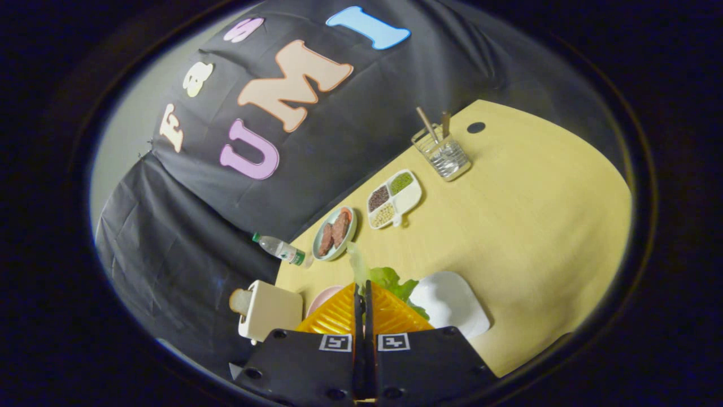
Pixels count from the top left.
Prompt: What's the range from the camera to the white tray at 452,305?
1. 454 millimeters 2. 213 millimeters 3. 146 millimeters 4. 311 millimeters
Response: 2

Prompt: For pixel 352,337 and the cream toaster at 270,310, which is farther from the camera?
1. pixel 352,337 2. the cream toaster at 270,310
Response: 2

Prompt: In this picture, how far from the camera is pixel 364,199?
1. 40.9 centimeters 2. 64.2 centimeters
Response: 2

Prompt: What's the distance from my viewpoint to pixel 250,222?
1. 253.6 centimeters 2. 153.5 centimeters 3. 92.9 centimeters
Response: 3

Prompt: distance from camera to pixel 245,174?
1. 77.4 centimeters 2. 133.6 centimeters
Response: 1

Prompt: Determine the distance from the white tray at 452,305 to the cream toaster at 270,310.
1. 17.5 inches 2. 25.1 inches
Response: 1

